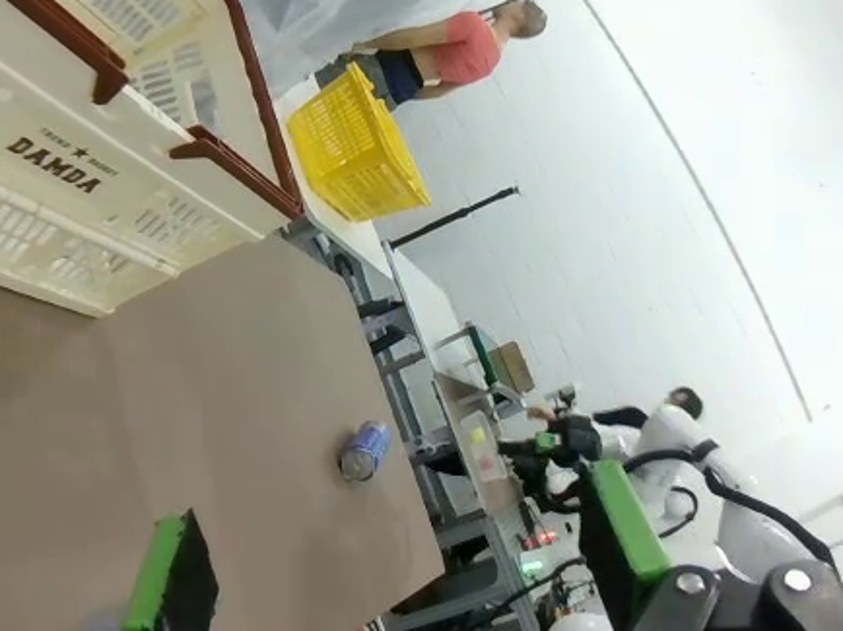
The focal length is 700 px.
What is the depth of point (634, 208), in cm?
436.9
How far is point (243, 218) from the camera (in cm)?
50.5
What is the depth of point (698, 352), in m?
4.074
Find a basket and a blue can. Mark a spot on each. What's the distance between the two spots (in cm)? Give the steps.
Basket: pixel (358, 162), depth ≈ 150.0 cm
Blue can: pixel (362, 457), depth ≈ 97.3 cm
Difference across the image ≈ 50.8 cm
Depth difference = 150.0 - 97.3 = 52.7 cm
Straight-line distance = sqrt(difference across the image^2 + depth difference^2) = sqrt(50.8^2 + 52.7^2) = 73.2 cm
